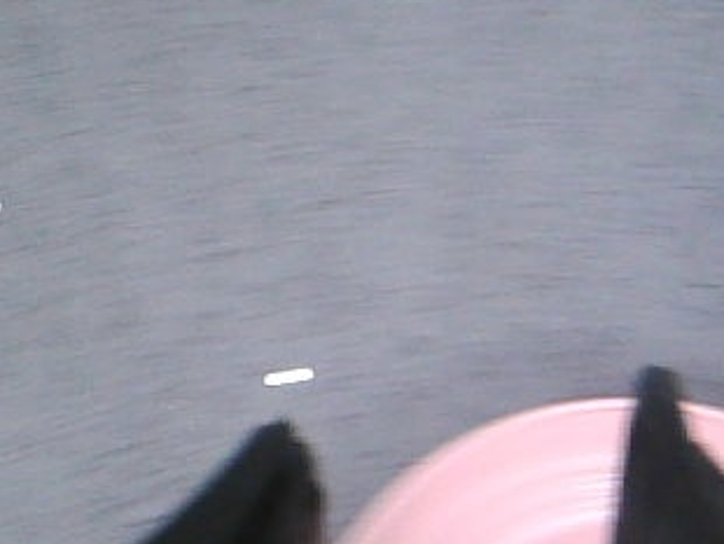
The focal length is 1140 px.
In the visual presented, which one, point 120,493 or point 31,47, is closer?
point 120,493

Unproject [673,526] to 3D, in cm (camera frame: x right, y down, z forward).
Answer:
(2.8, 2.3, 10.3)

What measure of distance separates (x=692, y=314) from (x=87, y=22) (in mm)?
243

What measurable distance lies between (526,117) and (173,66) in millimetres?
128

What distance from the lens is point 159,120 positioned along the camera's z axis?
0.41 metres

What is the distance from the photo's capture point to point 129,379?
360mm

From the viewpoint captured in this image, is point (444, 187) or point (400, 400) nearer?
point (400, 400)

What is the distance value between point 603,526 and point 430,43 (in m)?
0.19

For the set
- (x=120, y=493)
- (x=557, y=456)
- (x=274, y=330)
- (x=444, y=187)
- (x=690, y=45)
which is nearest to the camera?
(x=557, y=456)

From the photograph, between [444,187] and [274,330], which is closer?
[274,330]

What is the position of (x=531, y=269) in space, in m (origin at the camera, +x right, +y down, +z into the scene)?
(0.056, -0.001, 0.374)

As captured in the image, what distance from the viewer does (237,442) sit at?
34.9 centimetres

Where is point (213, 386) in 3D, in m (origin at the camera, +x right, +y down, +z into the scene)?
(-0.045, 0.035, 0.358)

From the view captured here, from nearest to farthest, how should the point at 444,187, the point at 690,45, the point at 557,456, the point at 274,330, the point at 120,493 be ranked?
the point at 557,456 → the point at 120,493 → the point at 274,330 → the point at 444,187 → the point at 690,45

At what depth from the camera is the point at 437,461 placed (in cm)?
31.4

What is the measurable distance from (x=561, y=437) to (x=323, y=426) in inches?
2.91

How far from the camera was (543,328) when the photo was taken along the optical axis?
363 millimetres

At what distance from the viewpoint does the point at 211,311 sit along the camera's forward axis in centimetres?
37.1

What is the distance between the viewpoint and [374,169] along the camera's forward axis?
39.7 centimetres

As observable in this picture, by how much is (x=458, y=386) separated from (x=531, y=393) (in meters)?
0.02

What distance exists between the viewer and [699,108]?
406 millimetres

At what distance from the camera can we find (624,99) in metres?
0.41

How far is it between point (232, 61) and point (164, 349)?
117 mm
